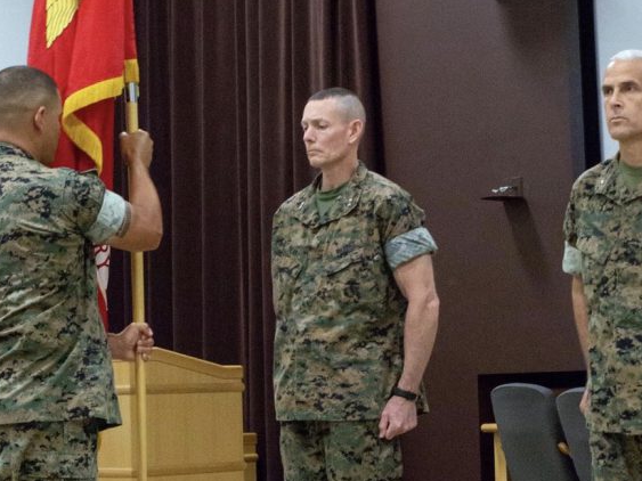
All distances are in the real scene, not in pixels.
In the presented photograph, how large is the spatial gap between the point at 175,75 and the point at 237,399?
2224 millimetres

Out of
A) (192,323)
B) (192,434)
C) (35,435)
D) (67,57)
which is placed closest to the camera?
(35,435)

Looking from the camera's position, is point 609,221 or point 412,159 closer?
point 609,221

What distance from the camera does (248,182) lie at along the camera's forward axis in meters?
6.22

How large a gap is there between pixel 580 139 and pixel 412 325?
1980 millimetres

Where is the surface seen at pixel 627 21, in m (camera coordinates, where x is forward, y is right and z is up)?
(4.89, 1.23, 0.88)

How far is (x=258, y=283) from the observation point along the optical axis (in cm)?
607

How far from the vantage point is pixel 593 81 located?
4941 millimetres

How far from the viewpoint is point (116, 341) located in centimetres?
364

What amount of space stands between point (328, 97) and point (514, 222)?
6.03 ft

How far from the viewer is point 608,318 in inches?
113

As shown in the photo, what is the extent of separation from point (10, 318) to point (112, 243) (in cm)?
32

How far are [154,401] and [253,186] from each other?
5.55ft

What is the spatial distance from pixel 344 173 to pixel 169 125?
341 cm

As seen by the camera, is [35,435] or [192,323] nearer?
[35,435]

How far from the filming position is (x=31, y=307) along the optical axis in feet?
9.14

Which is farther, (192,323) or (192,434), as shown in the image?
(192,323)

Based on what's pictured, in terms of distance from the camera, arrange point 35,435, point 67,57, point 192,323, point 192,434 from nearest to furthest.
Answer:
1. point 35,435
2. point 67,57
3. point 192,434
4. point 192,323

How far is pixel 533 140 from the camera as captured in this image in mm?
5112

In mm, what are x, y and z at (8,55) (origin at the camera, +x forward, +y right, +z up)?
(6855, -1724, 1023)

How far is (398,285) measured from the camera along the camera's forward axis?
3.32 m

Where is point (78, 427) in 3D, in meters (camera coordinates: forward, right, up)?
(2.81, -0.55, -0.43)

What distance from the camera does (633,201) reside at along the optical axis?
289 cm
